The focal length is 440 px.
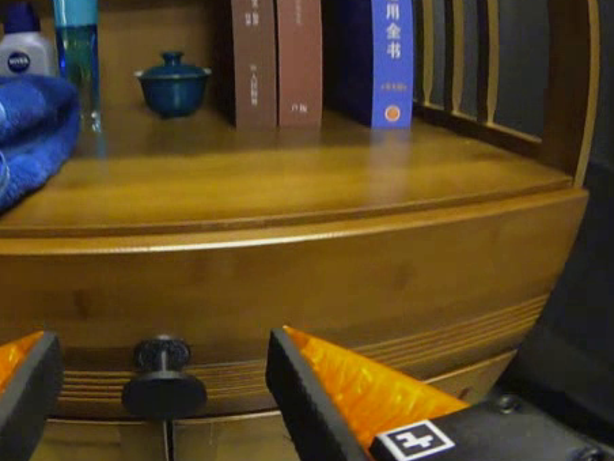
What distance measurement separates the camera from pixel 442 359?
0.283 metres

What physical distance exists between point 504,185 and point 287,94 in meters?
0.208

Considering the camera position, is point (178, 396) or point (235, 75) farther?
point (235, 75)

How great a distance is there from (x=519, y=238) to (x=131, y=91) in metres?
0.452

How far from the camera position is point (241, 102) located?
0.358 meters

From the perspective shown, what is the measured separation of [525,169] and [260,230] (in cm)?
19.5

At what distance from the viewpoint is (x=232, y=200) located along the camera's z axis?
0.216 metres

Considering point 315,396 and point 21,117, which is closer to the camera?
point 315,396

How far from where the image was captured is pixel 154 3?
429mm

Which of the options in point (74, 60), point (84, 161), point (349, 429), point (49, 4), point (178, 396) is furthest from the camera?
point (49, 4)

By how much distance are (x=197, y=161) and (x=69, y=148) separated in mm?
98

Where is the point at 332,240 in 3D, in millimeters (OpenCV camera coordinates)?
(12, 5, 202)

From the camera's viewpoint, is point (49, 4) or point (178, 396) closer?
point (178, 396)

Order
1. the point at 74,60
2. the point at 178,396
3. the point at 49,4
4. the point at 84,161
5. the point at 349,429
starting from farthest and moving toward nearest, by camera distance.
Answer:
the point at 49,4
the point at 74,60
the point at 84,161
the point at 178,396
the point at 349,429

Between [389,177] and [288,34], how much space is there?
17.9 centimetres

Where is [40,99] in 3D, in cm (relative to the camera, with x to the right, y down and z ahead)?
(-15.4, -8.7, 21.6)

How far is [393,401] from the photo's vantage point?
0.356 ft

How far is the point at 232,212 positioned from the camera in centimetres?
20.4

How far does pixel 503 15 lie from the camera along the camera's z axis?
2.361 ft

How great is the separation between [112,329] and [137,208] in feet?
0.228

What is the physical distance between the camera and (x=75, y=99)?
291 mm

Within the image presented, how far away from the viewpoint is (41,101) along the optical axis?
0.218 meters

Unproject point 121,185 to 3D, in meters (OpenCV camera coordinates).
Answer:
(-0.101, -0.027, 0.227)
